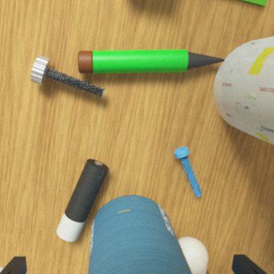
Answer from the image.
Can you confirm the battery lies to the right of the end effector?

Nope

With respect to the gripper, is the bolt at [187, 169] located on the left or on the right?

Right

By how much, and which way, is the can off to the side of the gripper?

Right: 0.7 centimeters

